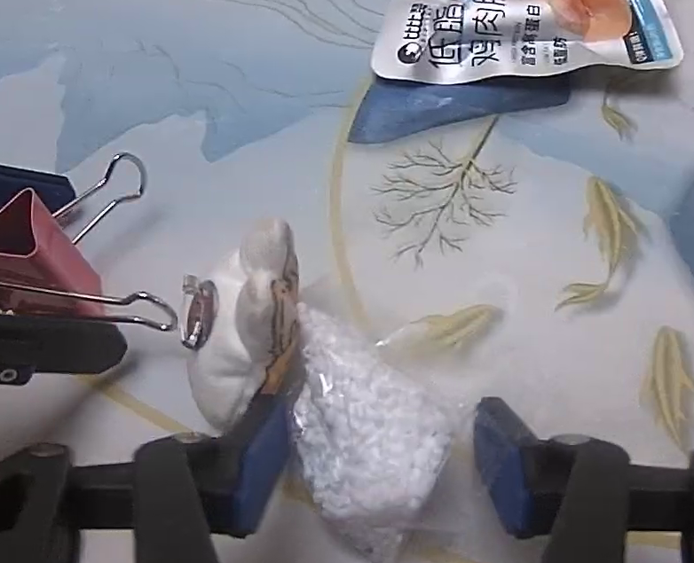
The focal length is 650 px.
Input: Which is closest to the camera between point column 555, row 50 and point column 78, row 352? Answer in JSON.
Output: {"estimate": "point column 78, row 352"}
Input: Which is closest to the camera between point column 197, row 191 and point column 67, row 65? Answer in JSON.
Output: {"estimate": "point column 197, row 191"}
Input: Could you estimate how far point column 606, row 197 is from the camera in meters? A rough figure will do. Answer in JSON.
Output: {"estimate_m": 0.21}
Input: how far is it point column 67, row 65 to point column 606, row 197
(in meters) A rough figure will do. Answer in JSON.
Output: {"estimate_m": 0.25}
